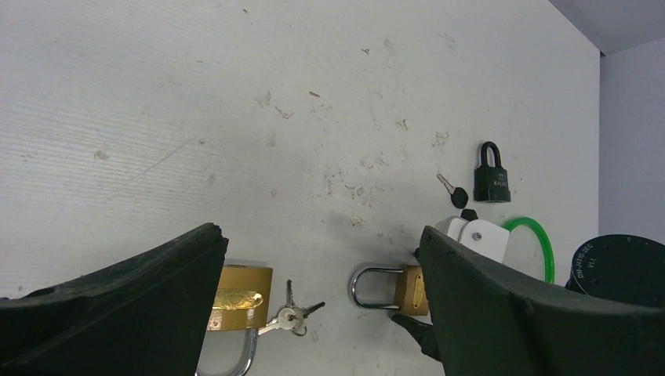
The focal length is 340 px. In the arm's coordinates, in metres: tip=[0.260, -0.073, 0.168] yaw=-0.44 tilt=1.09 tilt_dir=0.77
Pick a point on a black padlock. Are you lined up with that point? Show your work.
Black padlock: pixel (492, 176)
Where the gripper would land if it went straight down: (217, 225)
Offset right in the image ≈ 0.363 m
Offset up in the image ≈ 0.068 m
Image right, in the arm's axes = (cos(yaw), sin(yaw)) = (cos(-0.44), sin(-0.44)) = (0.905, -0.426)
Image up, in the arm's axes = (-sin(yaw), cos(yaw)) = (0.426, 0.905)
Move = offset right · image right + offset up · image up = 0.363 · (0.905, -0.426) + 0.068 · (0.426, 0.905) = (0.357, -0.093) m
Goal = tip + move = (0.260, -0.073) + (0.357, -0.093) = (0.617, -0.166) m
Distance to move = √(0.357² + (-0.093)²) = 0.369 m
Lined up (within 0.02 m)? 0.369 ≥ 0.02, so no
